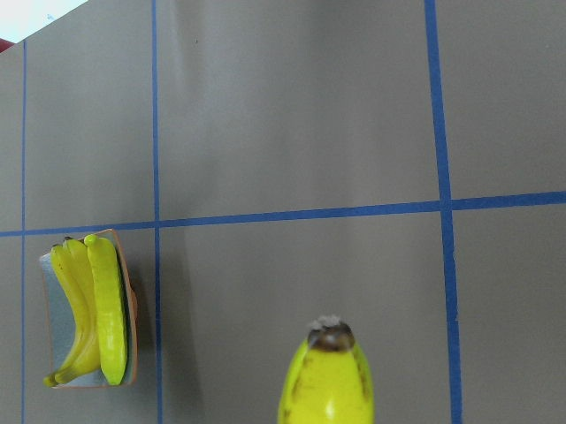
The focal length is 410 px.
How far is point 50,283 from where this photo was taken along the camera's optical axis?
643mm

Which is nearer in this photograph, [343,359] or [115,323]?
[343,359]

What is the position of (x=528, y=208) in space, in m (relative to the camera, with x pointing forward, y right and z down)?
(0.340, 0.205, -0.002)

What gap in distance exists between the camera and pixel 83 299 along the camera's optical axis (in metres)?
0.584

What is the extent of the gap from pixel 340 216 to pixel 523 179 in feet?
0.560

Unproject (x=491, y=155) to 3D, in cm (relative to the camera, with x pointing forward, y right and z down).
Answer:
(35.7, 18.2, -4.8)

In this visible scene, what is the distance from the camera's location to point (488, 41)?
1.183ft

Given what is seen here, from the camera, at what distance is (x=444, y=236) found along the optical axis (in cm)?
37.6

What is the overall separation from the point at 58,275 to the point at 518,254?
586 millimetres

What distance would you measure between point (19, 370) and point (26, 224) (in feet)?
0.955

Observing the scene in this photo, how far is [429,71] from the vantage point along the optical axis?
1.273 ft

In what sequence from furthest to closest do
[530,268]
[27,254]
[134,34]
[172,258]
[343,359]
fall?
[27,254] → [134,34] → [172,258] → [530,268] → [343,359]

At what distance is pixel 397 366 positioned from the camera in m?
0.396

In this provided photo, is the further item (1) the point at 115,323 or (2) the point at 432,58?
(1) the point at 115,323

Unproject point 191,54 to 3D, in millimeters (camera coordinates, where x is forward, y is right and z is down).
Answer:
(565, -127, -217)

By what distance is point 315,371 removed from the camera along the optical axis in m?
0.129

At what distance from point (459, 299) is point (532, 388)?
88 millimetres

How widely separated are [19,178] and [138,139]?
0.382m

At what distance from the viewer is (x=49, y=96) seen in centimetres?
77.3

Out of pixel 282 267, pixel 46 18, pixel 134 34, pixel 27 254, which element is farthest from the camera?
pixel 46 18

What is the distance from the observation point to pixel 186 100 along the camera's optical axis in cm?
56.8

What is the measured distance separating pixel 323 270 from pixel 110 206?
0.394 m

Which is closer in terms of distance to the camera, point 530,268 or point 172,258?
point 530,268
